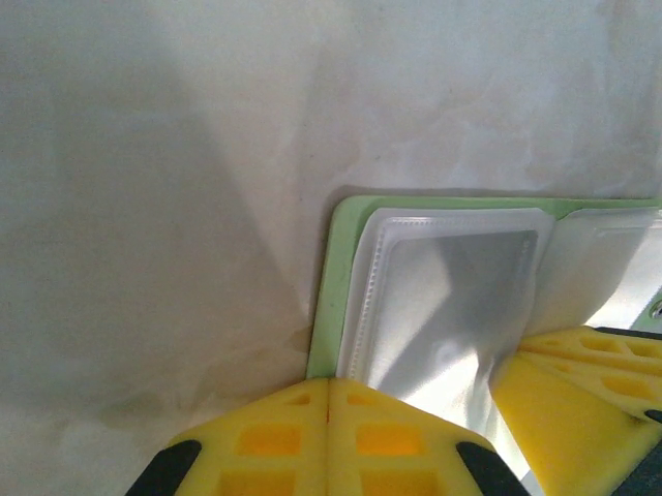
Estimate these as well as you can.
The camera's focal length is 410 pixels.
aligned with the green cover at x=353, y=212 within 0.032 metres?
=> no
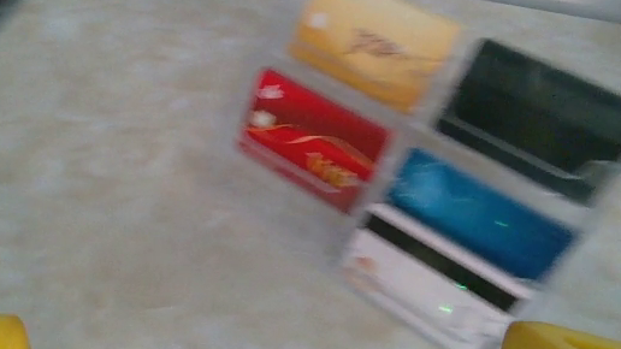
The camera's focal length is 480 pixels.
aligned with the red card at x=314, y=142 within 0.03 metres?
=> no
